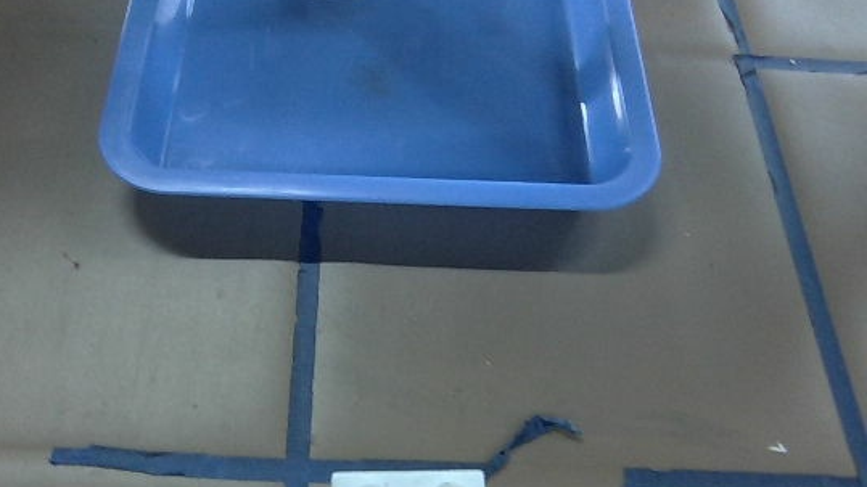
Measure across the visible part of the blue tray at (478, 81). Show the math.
Actual size ≈ 26.5 cm
Edge pixels: (116, 69), (642, 69)
Size in pixels = 642 - 116 = 526 px
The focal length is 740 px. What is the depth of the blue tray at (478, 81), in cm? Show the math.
Depth = focal length × actual size / size in pixels = 740 × 26.5 / 526 = 37.3 cm
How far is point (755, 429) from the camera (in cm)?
32.1
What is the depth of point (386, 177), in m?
0.343
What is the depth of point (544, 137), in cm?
39.4
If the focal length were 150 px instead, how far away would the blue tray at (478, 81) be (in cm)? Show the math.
Depth = focal length × actual size / size in pixels = 150 × 26.5 / 526 = 7.6 cm
